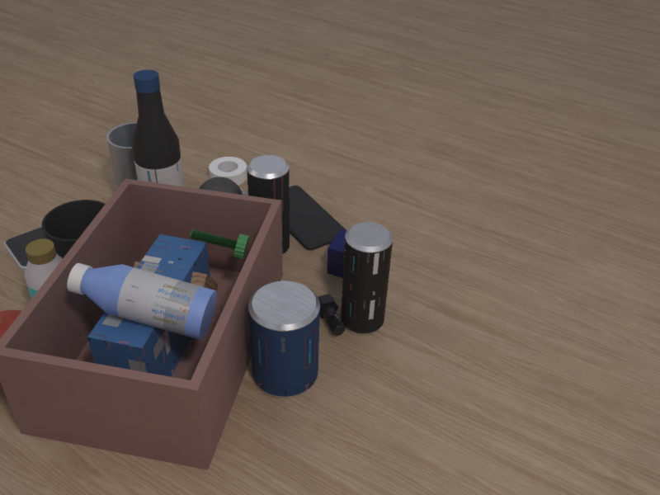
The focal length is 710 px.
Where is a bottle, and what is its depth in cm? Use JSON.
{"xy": [147, 298], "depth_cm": 69.0}
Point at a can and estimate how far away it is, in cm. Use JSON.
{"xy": [284, 337], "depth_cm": 70.9}
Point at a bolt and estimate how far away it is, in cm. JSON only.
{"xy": [331, 313], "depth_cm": 84.7}
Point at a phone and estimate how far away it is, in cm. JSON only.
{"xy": [310, 221], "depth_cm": 101.0}
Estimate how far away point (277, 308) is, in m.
0.721
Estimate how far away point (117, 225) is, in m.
0.856
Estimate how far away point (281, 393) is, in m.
0.763
